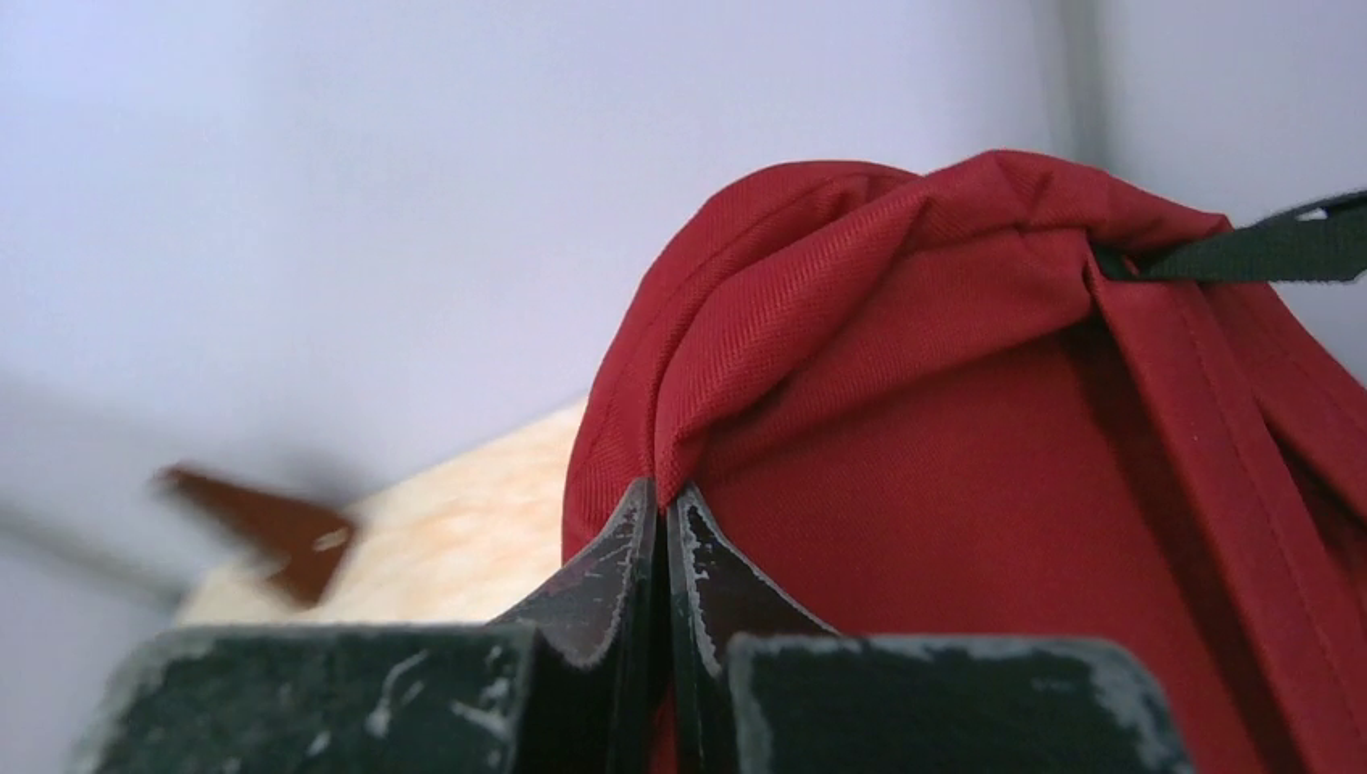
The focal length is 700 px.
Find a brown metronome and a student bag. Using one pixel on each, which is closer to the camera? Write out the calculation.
Brown metronome: at (266, 523), depth ≈ 72.7 cm
Student bag: at (968, 486), depth ≈ 18.4 cm
Compare the depths: 18.4 < 72.7
Closer: student bag
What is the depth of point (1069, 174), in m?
0.172
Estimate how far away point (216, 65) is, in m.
0.495
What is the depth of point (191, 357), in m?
0.686
